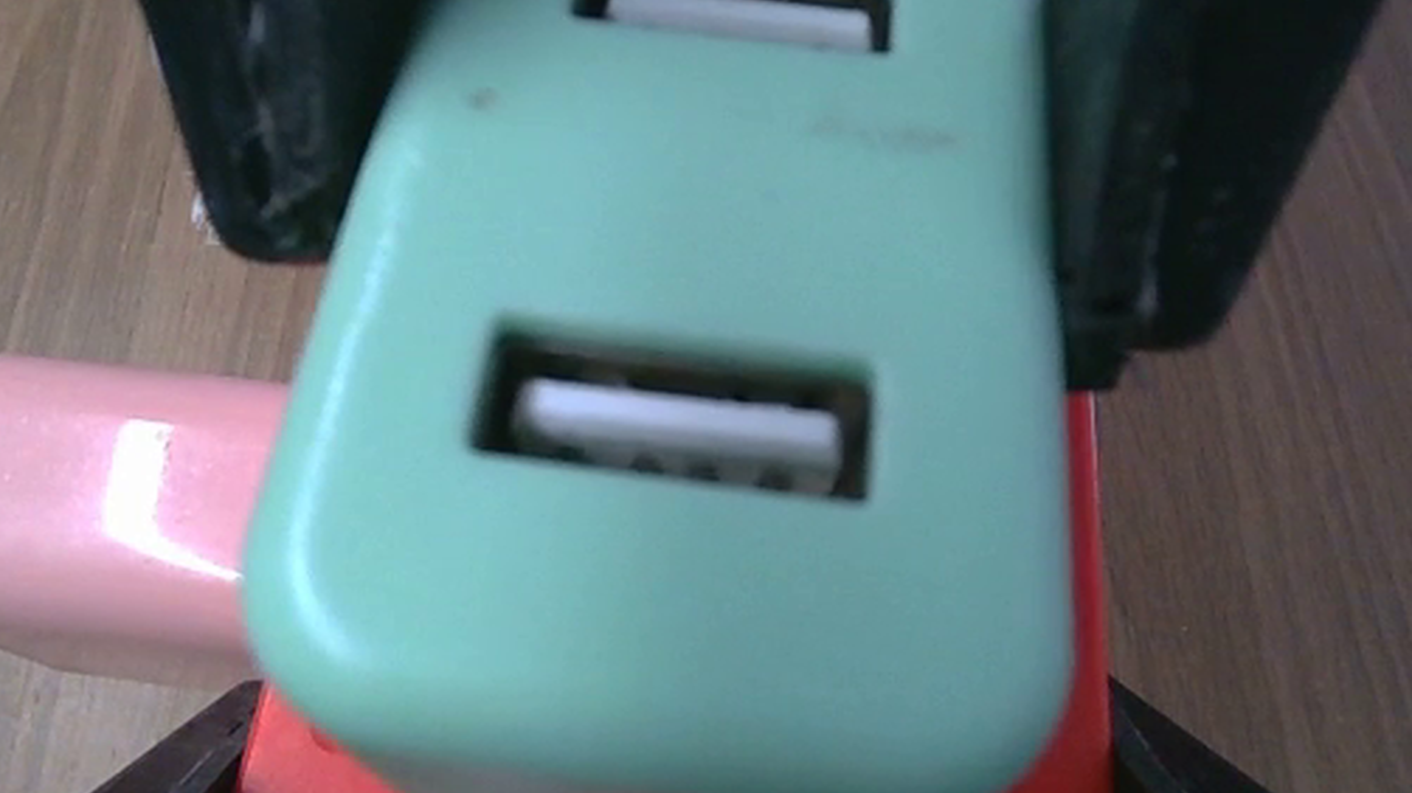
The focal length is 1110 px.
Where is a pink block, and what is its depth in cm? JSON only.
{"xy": [74, 524], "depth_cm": 9.7}
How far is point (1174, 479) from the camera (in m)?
0.18
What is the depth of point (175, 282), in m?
0.20
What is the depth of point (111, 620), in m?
0.10
